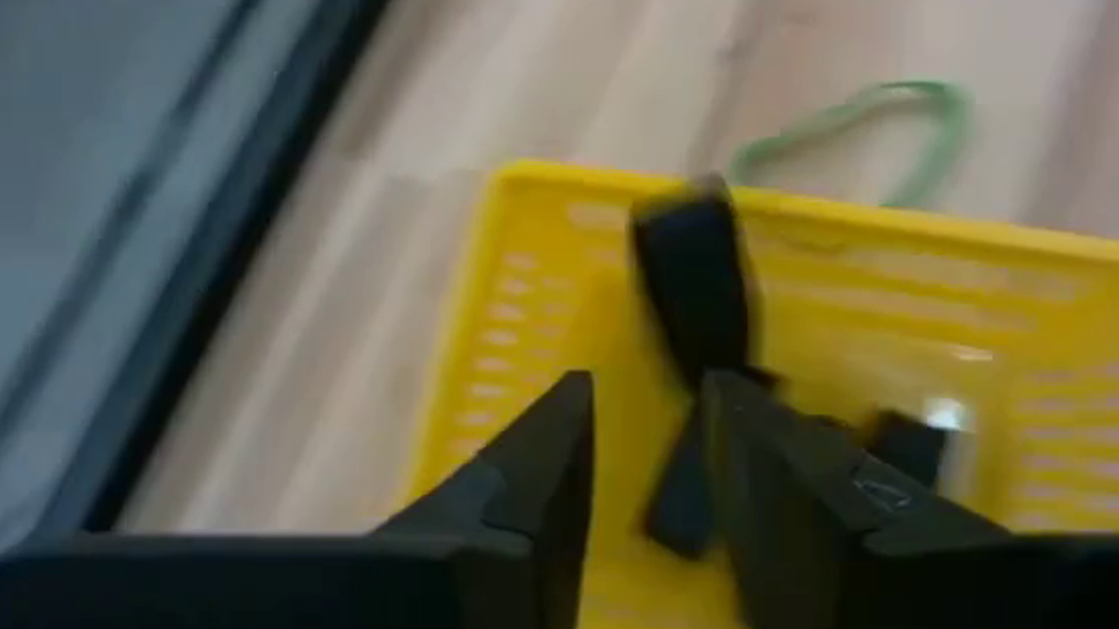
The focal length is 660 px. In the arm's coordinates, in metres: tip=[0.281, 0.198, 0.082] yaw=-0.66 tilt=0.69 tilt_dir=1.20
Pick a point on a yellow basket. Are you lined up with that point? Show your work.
Yellow basket: pixel (1085, 307)
Where the gripper would land if it went straight down: (689, 430)
Error right in the picture ≈ 0.090 m
Error up in the picture ≈ 0.023 m
Picture right, in the arm's axes = (cos(yaw), sin(yaw)) = (cos(-0.66), sin(-0.66)) = (0.790, -0.613)
Picture up, in the arm's axes = (-sin(yaw), cos(yaw)) = (0.613, 0.790)
Move = error right × picture right + error up × picture up = 0.090 × (0.790, -0.613) + 0.023 × (0.613, 0.790) = (0.085, -0.037) m
Goal = tip + move = (0.281, 0.198) + (0.085, -0.037) = (0.366, 0.161) m
Distance to move = √(0.085² + (-0.037)²) = 0.093 m
Lined up (within 0.02 m)? 0.093 ≥ 0.02, so no
